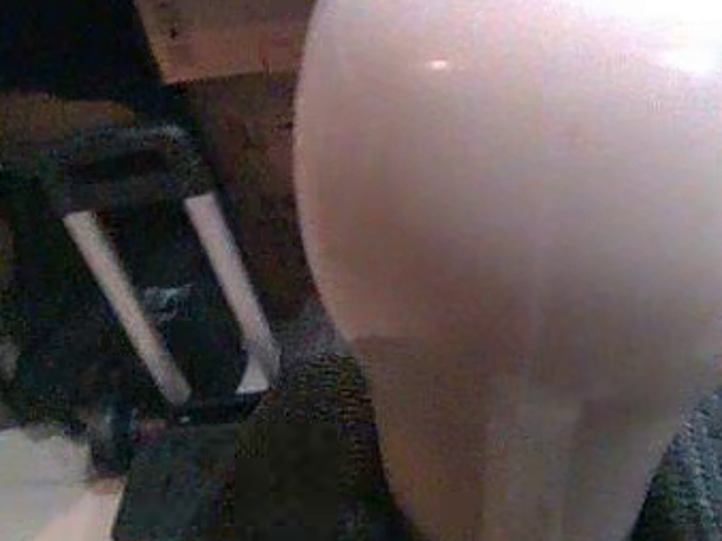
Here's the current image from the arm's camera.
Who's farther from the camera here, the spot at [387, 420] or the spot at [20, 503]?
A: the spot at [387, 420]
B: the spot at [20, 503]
B
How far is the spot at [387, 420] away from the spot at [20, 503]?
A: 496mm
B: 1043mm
B
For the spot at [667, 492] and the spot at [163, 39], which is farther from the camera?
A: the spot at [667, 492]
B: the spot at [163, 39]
B
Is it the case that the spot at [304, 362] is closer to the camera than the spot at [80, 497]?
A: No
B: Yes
B
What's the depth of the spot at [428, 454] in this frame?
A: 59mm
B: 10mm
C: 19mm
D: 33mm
A
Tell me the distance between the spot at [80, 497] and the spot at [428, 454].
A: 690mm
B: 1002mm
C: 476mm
B
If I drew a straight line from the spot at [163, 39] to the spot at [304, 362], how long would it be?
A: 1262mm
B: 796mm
B
